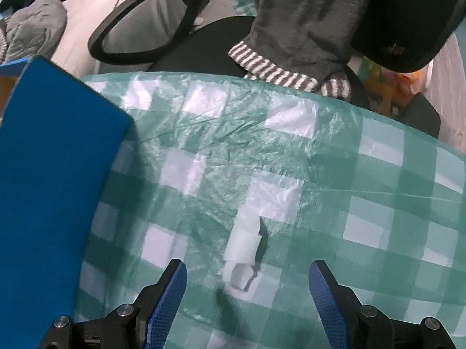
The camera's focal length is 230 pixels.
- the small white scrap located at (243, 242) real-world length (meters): 0.058
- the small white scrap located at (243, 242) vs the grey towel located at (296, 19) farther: grey towel
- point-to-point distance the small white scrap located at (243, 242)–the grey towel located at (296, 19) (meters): 0.414
